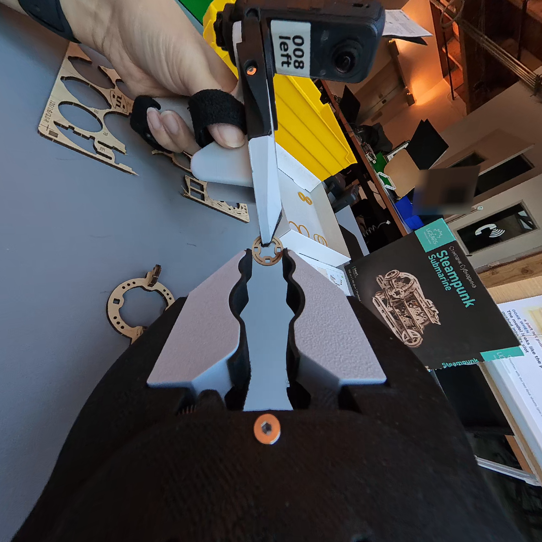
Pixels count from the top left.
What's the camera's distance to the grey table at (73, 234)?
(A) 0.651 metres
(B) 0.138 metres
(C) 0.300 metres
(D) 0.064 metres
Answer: (B) 0.138 metres
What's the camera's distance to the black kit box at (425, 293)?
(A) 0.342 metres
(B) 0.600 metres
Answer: (A) 0.342 metres
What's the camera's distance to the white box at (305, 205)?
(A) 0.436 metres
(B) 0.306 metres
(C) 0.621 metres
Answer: (A) 0.436 metres
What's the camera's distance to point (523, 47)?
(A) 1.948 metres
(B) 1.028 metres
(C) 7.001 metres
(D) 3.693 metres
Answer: (D) 3.693 metres
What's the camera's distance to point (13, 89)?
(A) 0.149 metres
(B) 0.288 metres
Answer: (A) 0.149 metres
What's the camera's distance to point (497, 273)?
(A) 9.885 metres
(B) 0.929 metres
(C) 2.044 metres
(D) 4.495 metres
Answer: (C) 2.044 metres
